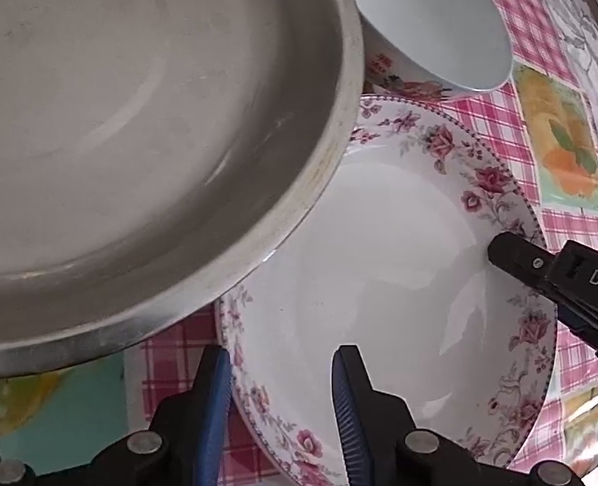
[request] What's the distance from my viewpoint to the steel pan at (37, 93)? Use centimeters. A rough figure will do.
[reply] I'd say 12 centimeters.
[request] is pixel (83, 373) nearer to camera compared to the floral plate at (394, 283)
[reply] Yes.
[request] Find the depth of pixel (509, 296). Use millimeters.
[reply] 220 millimeters or so.
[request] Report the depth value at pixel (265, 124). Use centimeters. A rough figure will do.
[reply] The camera is 15 centimeters from pixel (265, 124).
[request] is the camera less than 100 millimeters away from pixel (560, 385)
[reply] No.
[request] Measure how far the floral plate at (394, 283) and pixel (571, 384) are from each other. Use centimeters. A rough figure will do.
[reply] That's roughly 17 centimeters.
